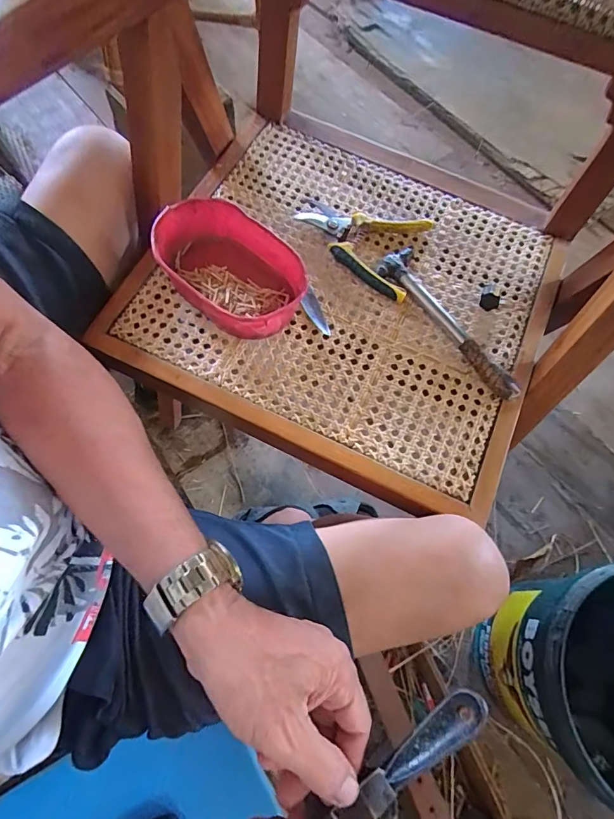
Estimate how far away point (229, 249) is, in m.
0.499
